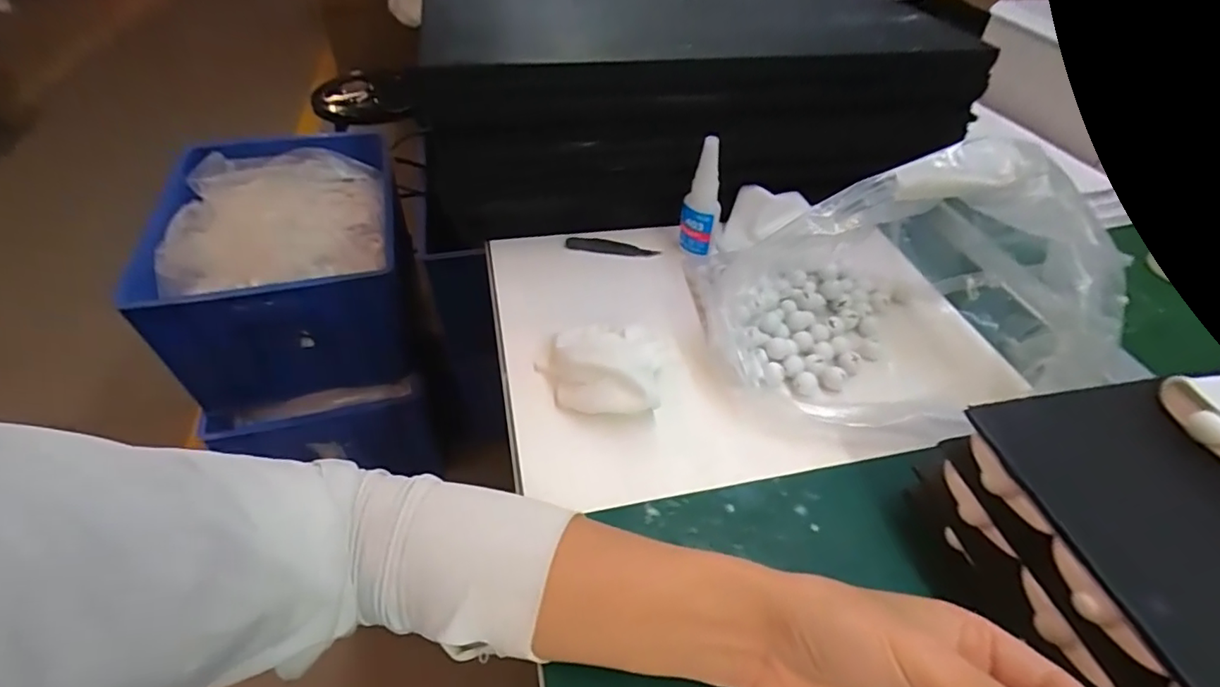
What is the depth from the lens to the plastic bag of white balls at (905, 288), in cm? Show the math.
Edges: (727, 367), (1111, 236)
Real span across the line of sight ≈ 28.1 cm
Span in the image = √((1111 − 727)² + (367 − 236)²) = 406 px
Focal length ≈ 560 px
Depth = focal length × real span / span in the image = 560 × 28.1 / 406 = 38.8 cm
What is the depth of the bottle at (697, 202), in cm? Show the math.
Edges: (715, 135), (693, 255)
Real span across the line of sight ≈ 10.4 cm
Span in the image = √((715 − 693)² + (255 − 135)²) = 122 px
Depth = focal length × real span / span in the image = 560 × 10.4 / 122 = 47.7 cm
